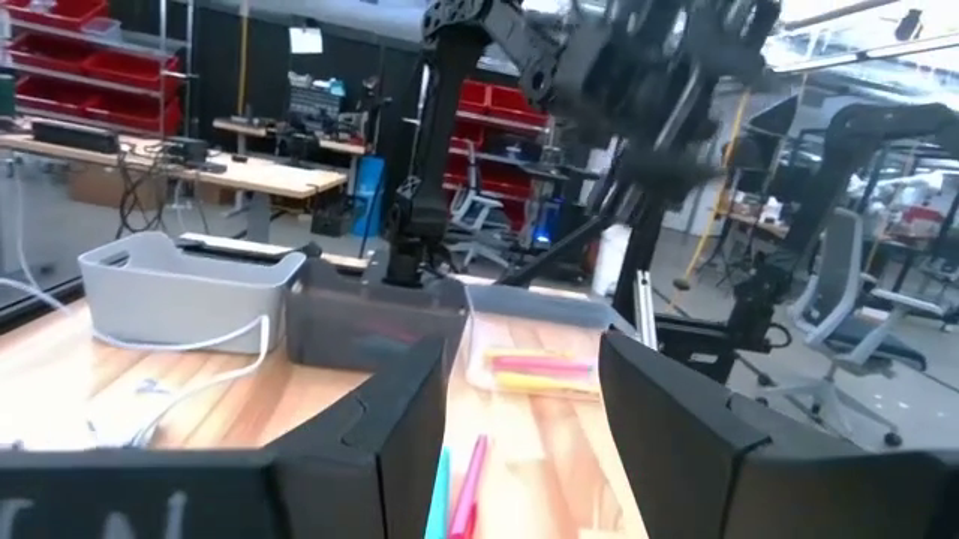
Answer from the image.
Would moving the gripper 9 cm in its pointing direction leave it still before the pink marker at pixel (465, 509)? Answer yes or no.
Yes.
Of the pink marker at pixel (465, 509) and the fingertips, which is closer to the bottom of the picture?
The pink marker at pixel (465, 509).
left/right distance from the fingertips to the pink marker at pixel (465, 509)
Left: 2.4 cm.
